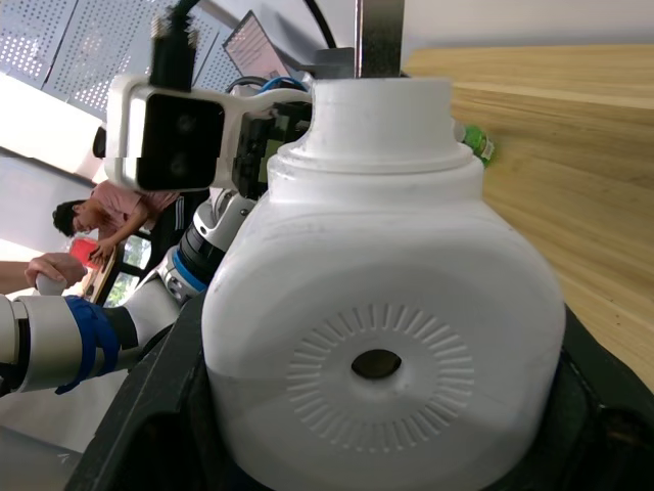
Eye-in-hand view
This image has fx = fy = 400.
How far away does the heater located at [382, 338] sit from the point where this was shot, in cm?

I'd estimate 6.2 centimetres.

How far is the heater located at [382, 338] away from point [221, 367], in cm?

Looks like 2.6 centimetres.

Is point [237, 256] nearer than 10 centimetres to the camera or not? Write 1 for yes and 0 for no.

1

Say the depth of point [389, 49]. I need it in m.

The depth is 0.067 metres.

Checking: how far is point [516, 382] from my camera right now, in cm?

6.3 centimetres.

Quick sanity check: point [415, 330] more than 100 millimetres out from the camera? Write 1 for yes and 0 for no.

0

